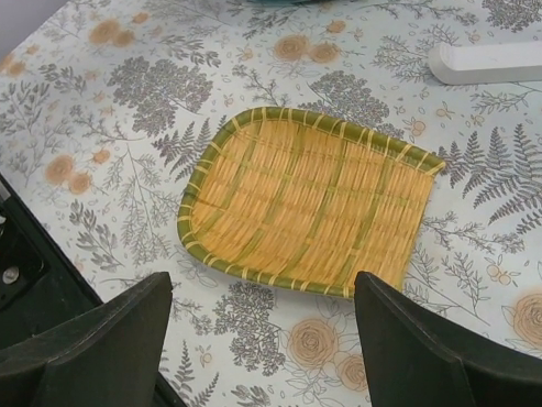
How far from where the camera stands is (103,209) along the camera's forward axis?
45.9 cm

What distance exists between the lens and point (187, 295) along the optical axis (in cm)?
39.0

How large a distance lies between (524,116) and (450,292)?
17.8 centimetres

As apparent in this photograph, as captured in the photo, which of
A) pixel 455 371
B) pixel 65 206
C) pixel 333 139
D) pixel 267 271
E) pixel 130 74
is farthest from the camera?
pixel 130 74

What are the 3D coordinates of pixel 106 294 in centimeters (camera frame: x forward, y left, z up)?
(41.1, 16.0, -8.8)

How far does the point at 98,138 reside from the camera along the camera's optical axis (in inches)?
20.07

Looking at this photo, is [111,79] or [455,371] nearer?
[455,371]

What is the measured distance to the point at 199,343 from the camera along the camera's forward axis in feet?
1.201

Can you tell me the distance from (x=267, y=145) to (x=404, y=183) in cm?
13.5

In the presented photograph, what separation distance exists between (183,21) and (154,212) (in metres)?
0.275

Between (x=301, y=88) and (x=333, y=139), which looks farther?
(x=301, y=88)

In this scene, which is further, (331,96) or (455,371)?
(331,96)

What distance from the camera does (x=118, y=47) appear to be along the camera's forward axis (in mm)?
576

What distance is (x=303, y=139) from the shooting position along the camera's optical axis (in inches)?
16.11

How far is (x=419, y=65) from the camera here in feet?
1.450

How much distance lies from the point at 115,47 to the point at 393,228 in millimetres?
443

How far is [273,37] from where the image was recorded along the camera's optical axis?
1.677 ft

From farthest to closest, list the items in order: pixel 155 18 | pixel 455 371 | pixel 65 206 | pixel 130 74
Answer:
1. pixel 155 18
2. pixel 130 74
3. pixel 65 206
4. pixel 455 371

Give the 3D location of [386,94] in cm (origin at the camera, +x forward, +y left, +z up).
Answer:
(43.6, -11.4, 10.8)

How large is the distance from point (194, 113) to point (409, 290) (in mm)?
298

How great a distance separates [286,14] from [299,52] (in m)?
0.066

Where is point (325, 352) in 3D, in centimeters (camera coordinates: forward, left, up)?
(33.8, -4.4, -11.9)

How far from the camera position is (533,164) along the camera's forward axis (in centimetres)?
36.6
